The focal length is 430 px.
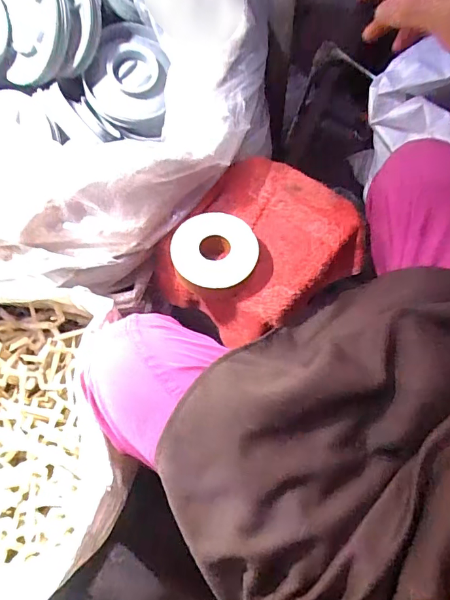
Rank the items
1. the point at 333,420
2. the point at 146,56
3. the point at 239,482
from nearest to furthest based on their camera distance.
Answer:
the point at 239,482 < the point at 333,420 < the point at 146,56

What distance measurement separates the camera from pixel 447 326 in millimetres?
424

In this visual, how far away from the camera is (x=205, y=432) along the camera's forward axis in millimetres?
350

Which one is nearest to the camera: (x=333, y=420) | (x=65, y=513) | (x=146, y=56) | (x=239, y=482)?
(x=239, y=482)

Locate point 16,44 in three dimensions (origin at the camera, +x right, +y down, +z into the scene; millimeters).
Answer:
(-270, -330, 557)

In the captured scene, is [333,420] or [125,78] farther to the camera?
[125,78]

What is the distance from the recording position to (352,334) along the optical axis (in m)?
0.446

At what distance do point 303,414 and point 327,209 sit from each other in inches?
11.36

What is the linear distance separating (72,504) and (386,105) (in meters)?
0.648

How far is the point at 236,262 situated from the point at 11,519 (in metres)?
0.358

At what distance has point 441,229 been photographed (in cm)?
46.3

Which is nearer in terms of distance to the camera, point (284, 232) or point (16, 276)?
point (16, 276)

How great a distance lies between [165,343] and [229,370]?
0.062m

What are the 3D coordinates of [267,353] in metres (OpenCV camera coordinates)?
(0.044, 0.056, 0.450)

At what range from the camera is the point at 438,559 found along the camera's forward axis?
12.20 inches

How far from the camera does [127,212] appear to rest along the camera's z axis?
0.481 m

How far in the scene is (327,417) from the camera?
0.380 m

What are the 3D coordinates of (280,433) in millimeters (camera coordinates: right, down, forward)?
(46, 112, 360)

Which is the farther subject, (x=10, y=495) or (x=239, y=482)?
(x=10, y=495)

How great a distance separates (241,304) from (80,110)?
13.34 inches

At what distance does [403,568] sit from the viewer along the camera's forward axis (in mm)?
324

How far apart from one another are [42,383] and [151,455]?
0.190m

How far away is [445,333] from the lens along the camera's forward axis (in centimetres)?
42.3
